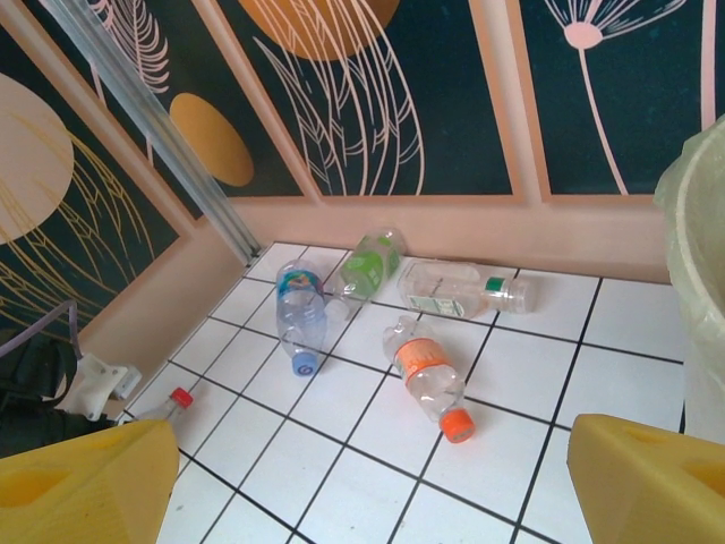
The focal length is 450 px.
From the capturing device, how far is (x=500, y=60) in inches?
16.44

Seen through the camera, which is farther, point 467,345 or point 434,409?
point 467,345

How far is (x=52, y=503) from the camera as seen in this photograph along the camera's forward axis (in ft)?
0.199

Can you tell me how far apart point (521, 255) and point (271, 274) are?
44.5cm

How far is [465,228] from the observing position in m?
0.603

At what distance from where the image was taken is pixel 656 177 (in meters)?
0.423

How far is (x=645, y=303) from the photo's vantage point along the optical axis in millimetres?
482

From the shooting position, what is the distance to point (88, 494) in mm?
66

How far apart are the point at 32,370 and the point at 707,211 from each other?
0.556 m

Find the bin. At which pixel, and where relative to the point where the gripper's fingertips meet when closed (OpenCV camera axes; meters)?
(697, 285), offset (0.109, -0.032, 0.054)

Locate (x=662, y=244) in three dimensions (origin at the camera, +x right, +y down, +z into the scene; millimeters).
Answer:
(315, -34, 465)

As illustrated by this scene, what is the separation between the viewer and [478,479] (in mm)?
422

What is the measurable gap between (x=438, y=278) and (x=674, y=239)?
0.394 metres

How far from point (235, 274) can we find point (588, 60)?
749 millimetres

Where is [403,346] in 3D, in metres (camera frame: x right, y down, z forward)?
(0.046, 0.077, 0.497)

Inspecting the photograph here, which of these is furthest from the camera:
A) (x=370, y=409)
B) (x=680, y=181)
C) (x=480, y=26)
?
(x=370, y=409)

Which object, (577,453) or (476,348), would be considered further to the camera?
(476,348)

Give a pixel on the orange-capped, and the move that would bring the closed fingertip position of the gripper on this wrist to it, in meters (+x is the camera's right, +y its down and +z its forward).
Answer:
(428, 380), offset (0.067, 0.073, 0.370)

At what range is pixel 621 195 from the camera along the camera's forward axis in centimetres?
45.4
